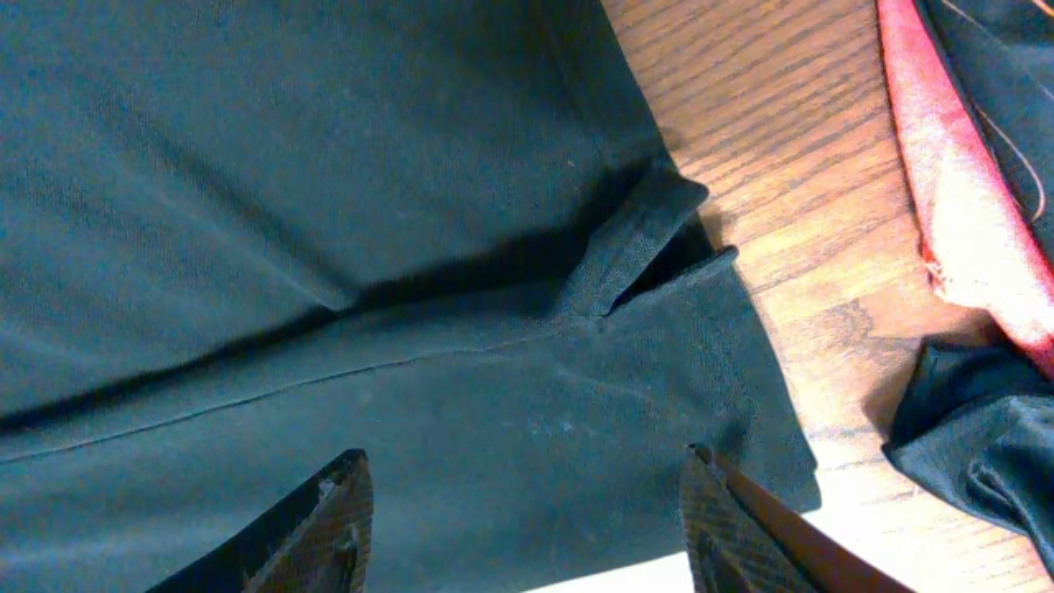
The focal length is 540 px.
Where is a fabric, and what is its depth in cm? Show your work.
Position in the image: (972, 435)
Endpoints: (958, 506), (1044, 377)
Apparent span = √((1044 - 958)² + (506 - 377)²) = 155 px
Physical span ≈ 5.1 cm
Depth = focal length × physical span / apparent span = 540 × 5.1 / 155 = 17.8 cm
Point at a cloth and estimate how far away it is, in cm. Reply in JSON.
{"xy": [985, 219], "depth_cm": 15.3}
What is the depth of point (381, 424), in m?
0.20
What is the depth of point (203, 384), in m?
0.21
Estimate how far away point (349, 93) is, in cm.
17.0
